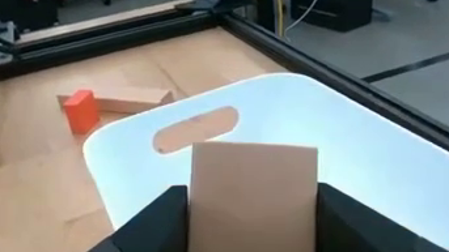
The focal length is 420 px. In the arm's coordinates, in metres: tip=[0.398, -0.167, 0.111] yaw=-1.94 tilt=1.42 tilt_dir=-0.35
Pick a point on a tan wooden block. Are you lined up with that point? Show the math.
Tan wooden block: pixel (250, 244)
Going straight down, the gripper lands at: (242, 201)
Error right in the picture ≈ 0.001 m
Error up in the picture ≈ -0.017 m
Picture right, in the arm's axes = (cos(yaw), sin(yaw)) = (cos(-1.94), sin(-1.94)) = (-0.361, -0.933)
Picture up, in the arm's axes = (-sin(yaw), cos(yaw)) = (0.933, -0.361)
Move = error right × picture right + error up × picture up = 0.001 × (-0.361, -0.933) + (-0.017) × (0.933, -0.361) = (-0.016, 0.005) m
Target = tip + move = (0.398, -0.167) + (-0.016, 0.005) = (0.382, -0.162) m
Length of the move = √((-0.016)² + 0.005²) = 0.017 m
Lined up (within 0.02 m)? 0.017 < 0.02, so yes
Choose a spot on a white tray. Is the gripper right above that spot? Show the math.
White tray: pixel (411, 173)
Going straight down, the gripper lands at: (242, 201)
Error right in the picture ≈ 0.079 m
Error up in the picture ≈ 0.070 m
Picture right, in the arm's axes = (cos(yaw), sin(yaw)) = (cos(-1.94), sin(-1.94)) = (-0.361, -0.933)
Picture up, in the arm's axes = (-sin(yaw), cos(yaw)) = (0.933, -0.361)
Move = error right × picture right + error up × picture up = 0.079 × (-0.361, -0.933) + 0.070 × (0.933, -0.361) = (0.037, -0.099) m
Target = tip + move = (0.398, -0.167) + (0.037, -0.099) = (0.435, -0.266) m
Length of the move = √(0.037² + (-0.099)²) = 0.106 m
Lined up (within 0.02 m)? 0.106 ≥ 0.02, so no
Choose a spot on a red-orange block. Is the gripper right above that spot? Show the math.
Red-orange block: pixel (80, 111)
Going straight down, the gripper lands at: (242, 201)
Error right in the picture ≈ -0.129 m
Error up in the picture ≈ 0.247 m
Picture right, in the arm's axes = (cos(yaw), sin(yaw)) = (cos(-1.94), sin(-1.94)) = (-0.361, -0.933)
Picture up, in the arm's axes = (-sin(yaw), cos(yaw)) = (0.933, -0.361)
Move = error right × picture right + error up × picture up = -0.129 × (-0.361, -0.933) + 0.247 × (0.933, -0.361) = (0.277, 0.031) m
Target = tip + move = (0.398, -0.167) + (0.277, 0.031) = (0.675, -0.136) m
Length of the move = √(0.277² + 0.031²) = 0.279 m
Lined up (within 0.02 m)? 0.279 ≥ 0.02, so no
